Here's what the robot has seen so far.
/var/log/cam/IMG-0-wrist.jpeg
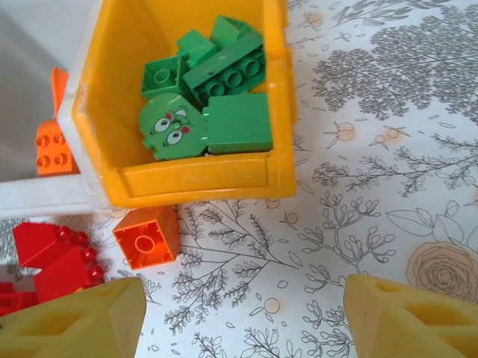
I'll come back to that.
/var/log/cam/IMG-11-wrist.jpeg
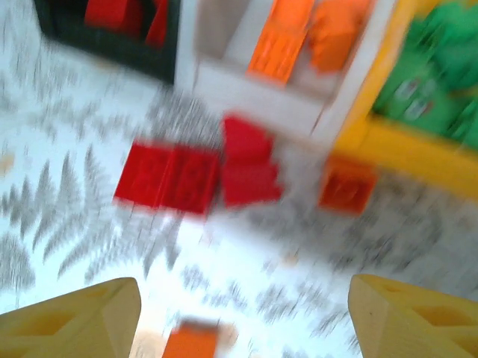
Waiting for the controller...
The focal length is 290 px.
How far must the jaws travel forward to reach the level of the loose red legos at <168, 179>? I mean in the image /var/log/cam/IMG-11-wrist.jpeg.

11.7 cm

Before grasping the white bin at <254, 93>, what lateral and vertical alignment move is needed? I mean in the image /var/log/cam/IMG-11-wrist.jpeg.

right by 0.9 cm and up by 4.0 cm

